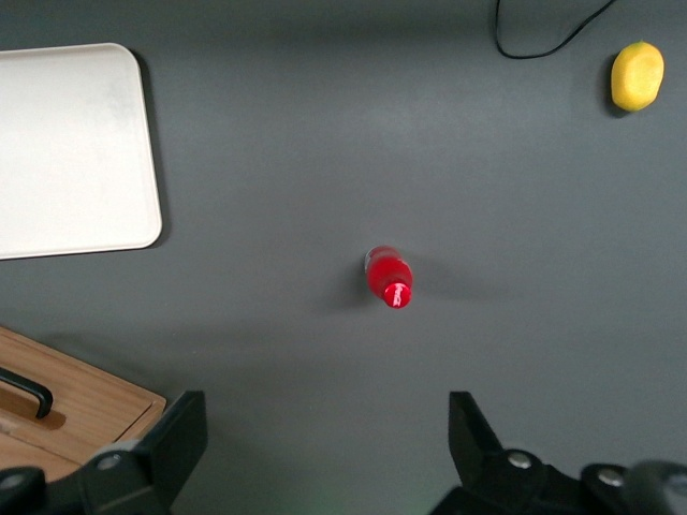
The distance between the lens and the surface at (663, 55) is 55.5cm.
Out of the surface at (101, 445) and the surface at (0, 221), closest to the camera is the surface at (101, 445).
The range from the camera to the surface at (55, 233) is 58.1cm.
Relative to the camera, the surface at (569, 418) sits at a depth of 64.2cm.
